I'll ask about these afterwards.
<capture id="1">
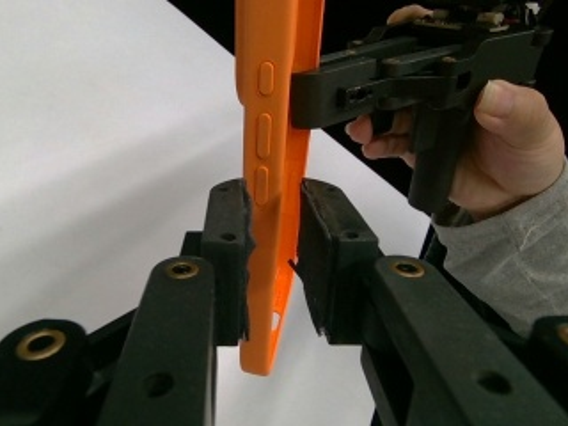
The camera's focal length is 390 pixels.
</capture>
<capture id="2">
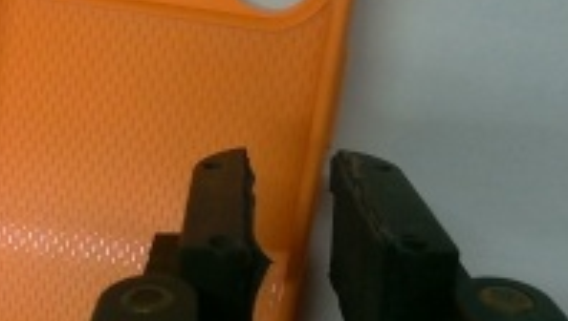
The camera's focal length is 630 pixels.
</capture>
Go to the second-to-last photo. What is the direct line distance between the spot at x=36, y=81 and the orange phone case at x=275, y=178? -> 0.298 m
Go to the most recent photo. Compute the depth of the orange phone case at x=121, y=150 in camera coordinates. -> 0.122 m
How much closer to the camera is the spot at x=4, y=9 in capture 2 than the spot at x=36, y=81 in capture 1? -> 0.181 m
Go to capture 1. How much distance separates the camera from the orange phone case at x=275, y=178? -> 0.109 m
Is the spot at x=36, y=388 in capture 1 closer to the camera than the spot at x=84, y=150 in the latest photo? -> yes
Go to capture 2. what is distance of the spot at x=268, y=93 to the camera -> 0.118 m
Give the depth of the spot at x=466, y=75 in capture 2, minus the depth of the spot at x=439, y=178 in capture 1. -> -0.132 m
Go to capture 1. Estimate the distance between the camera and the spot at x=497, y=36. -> 0.178 m
